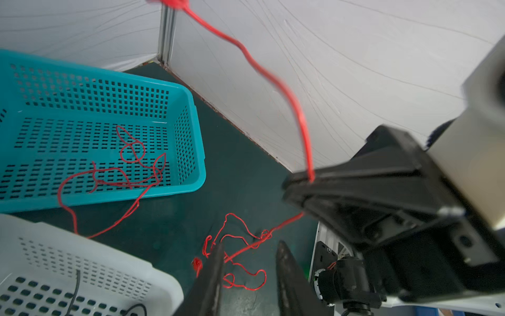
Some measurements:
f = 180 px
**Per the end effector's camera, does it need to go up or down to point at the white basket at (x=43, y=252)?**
down

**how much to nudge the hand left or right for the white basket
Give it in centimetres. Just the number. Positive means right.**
-25.9

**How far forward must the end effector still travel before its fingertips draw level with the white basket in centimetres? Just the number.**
8.2

